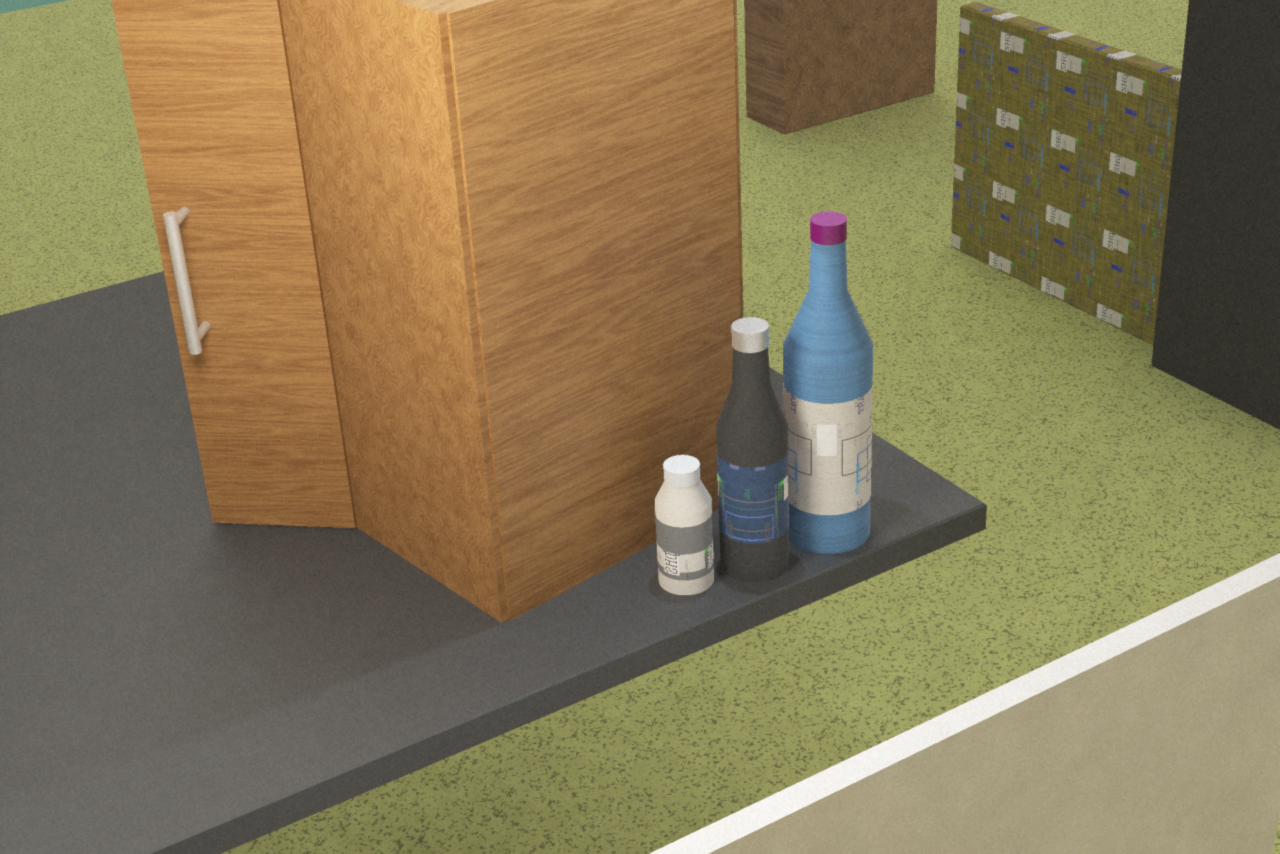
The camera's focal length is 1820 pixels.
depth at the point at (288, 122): 4.8 feet
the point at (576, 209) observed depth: 4.7 feet
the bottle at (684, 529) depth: 5.0 feet
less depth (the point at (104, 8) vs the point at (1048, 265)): The point at (1048, 265)
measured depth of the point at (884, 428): 10.2 feet
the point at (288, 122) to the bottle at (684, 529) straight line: 1.5 feet
